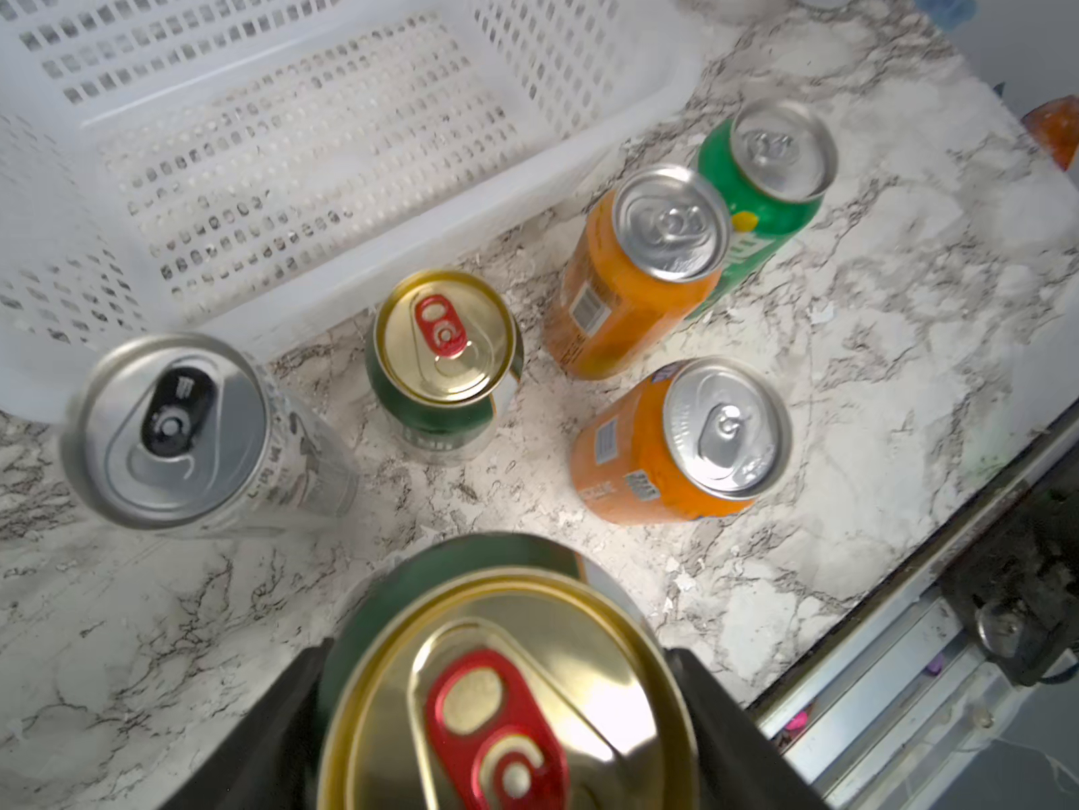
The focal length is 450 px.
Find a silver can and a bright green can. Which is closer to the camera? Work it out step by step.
Silver can: pixel (195, 451), depth ≈ 12.9 cm
Bright green can: pixel (770, 158), depth ≈ 21.5 cm
Compare the depths: 12.9 < 21.5
Answer: silver can
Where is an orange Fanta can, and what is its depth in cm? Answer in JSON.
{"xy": [640, 274], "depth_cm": 19.5}
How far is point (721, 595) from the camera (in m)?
0.282
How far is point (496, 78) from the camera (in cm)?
32.9
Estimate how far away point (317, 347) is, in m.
0.284
